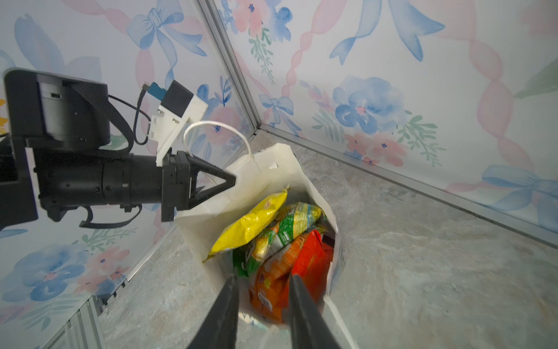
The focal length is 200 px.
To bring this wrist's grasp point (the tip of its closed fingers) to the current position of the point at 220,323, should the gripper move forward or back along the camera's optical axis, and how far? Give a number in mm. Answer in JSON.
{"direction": "back", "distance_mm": 29}

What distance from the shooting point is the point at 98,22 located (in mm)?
379

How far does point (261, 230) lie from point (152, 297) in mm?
435

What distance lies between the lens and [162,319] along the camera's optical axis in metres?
0.467

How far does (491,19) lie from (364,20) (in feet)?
0.494

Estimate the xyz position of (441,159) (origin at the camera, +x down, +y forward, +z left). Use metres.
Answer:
(-0.029, 0.396, -0.360)

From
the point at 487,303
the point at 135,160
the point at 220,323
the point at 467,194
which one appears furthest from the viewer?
the point at 467,194

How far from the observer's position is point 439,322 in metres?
0.322

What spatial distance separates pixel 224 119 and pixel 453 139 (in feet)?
1.951

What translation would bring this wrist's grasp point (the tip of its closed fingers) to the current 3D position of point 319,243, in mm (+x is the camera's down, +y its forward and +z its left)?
(32, 158, -72)

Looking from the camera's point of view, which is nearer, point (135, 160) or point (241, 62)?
point (135, 160)

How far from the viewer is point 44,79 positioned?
0.163 meters

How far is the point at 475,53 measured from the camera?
0.871ft

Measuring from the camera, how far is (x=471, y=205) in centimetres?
40.4

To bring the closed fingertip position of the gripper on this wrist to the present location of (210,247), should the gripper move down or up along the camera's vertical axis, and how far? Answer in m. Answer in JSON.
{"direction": "down", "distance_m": 0.047}

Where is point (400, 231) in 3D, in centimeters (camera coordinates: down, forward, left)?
(11.1, 40.9, -28.7)

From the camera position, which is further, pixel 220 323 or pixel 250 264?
pixel 250 264

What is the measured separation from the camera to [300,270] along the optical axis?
0.239 meters

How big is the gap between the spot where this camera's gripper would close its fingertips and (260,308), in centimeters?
20.3

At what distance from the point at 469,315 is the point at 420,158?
0.268 m

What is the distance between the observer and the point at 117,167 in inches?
8.52

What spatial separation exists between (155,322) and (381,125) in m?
0.675

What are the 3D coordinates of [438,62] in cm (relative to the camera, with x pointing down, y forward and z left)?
(-15.9, 29.6, -26.4)

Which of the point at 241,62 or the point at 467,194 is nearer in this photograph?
the point at 467,194

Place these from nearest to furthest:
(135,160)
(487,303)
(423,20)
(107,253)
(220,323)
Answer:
(220,323) < (135,160) < (423,20) < (487,303) < (107,253)

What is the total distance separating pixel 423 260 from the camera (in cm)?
37.1

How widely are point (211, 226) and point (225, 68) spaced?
1.610 feet
